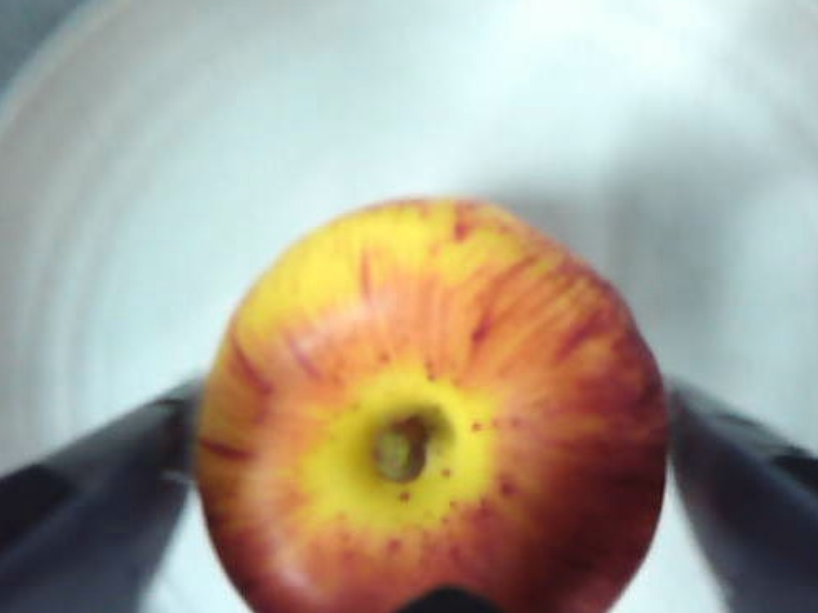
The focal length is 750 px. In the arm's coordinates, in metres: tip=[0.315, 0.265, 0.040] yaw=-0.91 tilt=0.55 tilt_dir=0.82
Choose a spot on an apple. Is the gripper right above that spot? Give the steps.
Apple: pixel (432, 512)
Going straight down, the gripper lands at: (435, 395)
Gap right in the image ≈ 0.002 m
Gap up in the image ≈ -0.013 m
Image right, in the arm's axes = (cos(yaw), sin(yaw)) = (cos(-0.91), sin(-0.91)) = (0.614, -0.790)
Image up, in the arm's axes = (-sin(yaw), cos(yaw)) = (0.790, 0.614)
Move = gap right × image right + gap up × image up = 0.002 × (0.614, -0.790) + (-0.013) × (0.790, 0.614) = (-0.009, -0.010) m
Target = tip + move = (0.315, 0.265) + (-0.009, -0.010) = (0.306, 0.255) m
Length of the move = √((-0.009)² + (-0.010)²) = 0.013 m
Lined up (within 0.02 m)? 0.013 < 0.02, so yes
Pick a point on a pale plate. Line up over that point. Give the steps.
Pale plate: pixel (723, 154)
Going straight down, the gripper lands at: (435, 395)
Gap right in the image ≈ 0.058 m
Gap up in the image ≈ 0.051 m
Image right, in the arm's axes = (cos(yaw), sin(yaw)) = (cos(-0.91), sin(-0.91)) = (0.614, -0.790)
Image up, in the arm's axes = (-sin(yaw), cos(yaw)) = (0.790, 0.614)
Move = gap right × image right + gap up × image up = 0.058 × (0.614, -0.790) + 0.051 × (0.790, 0.614) = (0.076, -0.015) m
Target = tip + move = (0.315, 0.265) + (0.076, -0.015) = (0.391, 0.250) m
Length of the move = √(0.076² + (-0.015)²) = 0.077 m
Already lined up (within 0.02 m)? 0.077 ≥ 0.02, so no
